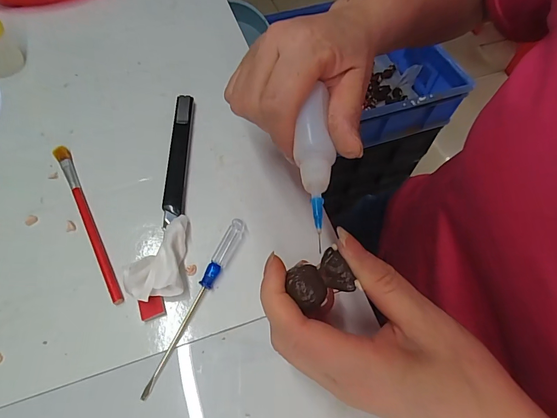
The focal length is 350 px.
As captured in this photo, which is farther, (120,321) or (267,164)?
(267,164)

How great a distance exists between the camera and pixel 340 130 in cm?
18.8

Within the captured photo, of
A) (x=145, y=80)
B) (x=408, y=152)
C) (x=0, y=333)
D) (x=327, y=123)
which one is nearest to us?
(x=327, y=123)

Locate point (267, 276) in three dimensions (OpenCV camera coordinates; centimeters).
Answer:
(-0.6, 3.5, 18.2)

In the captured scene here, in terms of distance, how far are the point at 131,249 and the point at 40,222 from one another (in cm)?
7.4

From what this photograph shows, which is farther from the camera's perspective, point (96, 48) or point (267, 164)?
point (96, 48)

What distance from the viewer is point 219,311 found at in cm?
23.9

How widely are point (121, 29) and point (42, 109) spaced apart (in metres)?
0.123

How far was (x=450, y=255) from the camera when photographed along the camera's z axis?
0.257 m

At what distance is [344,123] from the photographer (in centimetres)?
18.9

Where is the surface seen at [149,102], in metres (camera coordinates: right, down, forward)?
(-0.120, -0.098, 0.327)

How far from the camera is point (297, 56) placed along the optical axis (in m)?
0.194

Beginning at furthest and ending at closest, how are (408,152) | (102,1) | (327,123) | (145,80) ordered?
(408,152)
(102,1)
(145,80)
(327,123)

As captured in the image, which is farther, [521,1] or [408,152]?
[408,152]

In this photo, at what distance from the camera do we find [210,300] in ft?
0.792

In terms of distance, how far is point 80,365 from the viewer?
0.219 meters

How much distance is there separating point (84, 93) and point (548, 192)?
36.2 centimetres

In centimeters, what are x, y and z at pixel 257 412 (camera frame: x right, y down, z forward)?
(-1.2, 12.1, 21.1)

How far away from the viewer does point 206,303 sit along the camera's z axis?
240mm

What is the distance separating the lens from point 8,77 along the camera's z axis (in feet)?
1.086

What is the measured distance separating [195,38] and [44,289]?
0.917 feet

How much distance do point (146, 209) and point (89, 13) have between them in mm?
251

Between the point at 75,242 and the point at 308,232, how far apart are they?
169 mm
